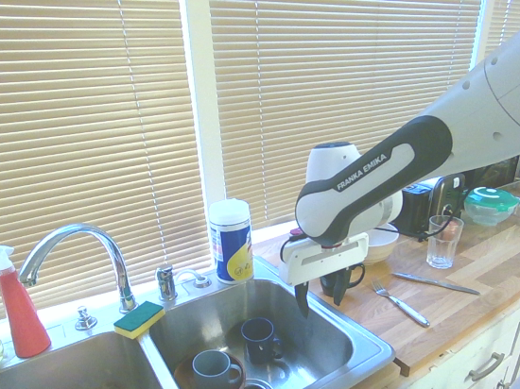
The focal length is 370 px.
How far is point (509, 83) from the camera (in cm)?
35.6
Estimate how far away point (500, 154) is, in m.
0.39
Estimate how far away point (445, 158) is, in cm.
40.0
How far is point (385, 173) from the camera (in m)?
0.44
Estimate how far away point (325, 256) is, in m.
0.71
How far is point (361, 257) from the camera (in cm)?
76.0
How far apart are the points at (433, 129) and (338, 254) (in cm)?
36.6
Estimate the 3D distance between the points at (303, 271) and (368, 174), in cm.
28.3
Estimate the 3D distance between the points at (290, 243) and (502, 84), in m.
0.40
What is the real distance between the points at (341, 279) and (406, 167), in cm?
38.7
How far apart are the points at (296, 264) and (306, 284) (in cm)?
6.5
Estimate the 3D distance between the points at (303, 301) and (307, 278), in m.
0.06
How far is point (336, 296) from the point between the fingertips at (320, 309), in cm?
4.4
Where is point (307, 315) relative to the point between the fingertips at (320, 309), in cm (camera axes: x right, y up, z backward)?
-3.3, -0.7, 3.0
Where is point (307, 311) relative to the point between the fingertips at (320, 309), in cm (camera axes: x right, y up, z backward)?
-3.3, 0.4, 3.5
